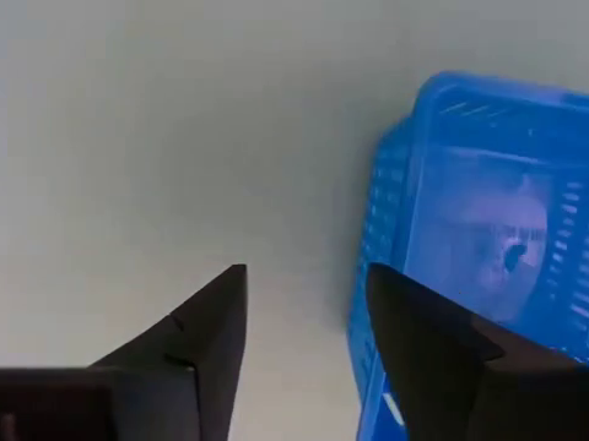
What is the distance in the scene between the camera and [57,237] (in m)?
0.143

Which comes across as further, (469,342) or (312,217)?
(312,217)

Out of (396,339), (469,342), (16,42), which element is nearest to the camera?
(469,342)

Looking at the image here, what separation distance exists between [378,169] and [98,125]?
104mm

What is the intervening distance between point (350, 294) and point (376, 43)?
10.1cm

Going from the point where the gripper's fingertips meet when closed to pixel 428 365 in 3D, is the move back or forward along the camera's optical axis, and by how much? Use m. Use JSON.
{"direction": "back", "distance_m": 0.036}

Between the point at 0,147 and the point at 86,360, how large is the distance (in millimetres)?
86

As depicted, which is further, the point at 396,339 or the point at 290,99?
the point at 290,99

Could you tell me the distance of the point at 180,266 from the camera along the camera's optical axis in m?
0.153

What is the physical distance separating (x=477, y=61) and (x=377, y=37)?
0.044 metres

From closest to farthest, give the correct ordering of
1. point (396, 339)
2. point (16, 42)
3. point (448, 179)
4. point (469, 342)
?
1. point (469, 342)
2. point (396, 339)
3. point (16, 42)
4. point (448, 179)

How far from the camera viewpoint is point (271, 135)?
151 mm

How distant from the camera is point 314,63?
5.90 inches

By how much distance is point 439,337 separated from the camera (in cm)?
6.9

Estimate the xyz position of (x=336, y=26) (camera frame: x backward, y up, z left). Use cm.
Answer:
(-14.9, 7.3, -1.6)

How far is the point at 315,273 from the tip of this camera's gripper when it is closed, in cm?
5.4

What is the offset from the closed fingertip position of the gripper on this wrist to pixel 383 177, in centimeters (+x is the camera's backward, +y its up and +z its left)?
(-3.5, 3.5, -2.5)

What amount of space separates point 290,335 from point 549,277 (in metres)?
0.117

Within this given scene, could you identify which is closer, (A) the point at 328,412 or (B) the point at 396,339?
(B) the point at 396,339

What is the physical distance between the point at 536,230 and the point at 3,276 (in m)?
0.214

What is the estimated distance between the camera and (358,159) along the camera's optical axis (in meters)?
0.159

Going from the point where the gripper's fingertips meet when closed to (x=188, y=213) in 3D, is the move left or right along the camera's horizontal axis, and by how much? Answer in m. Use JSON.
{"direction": "left", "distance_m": 0.048}

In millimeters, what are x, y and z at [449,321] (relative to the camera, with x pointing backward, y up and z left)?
(-71, -18, -27)

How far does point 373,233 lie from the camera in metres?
0.147

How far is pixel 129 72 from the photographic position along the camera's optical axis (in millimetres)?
138

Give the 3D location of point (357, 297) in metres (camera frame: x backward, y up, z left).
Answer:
(-0.160, -0.031, -0.025)

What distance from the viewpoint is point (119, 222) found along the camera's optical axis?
0.146 m
